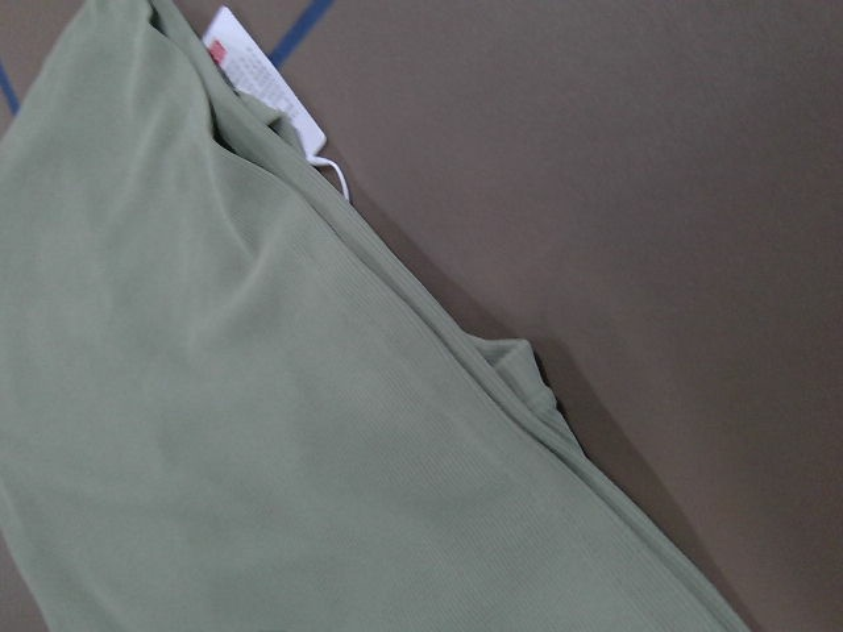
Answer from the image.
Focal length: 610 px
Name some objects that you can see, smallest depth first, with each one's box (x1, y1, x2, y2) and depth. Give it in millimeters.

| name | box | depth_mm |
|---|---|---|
| green ribbed garment | [0, 0, 746, 632] | 307 |
| white price tag | [203, 7, 327, 158] | 308 |

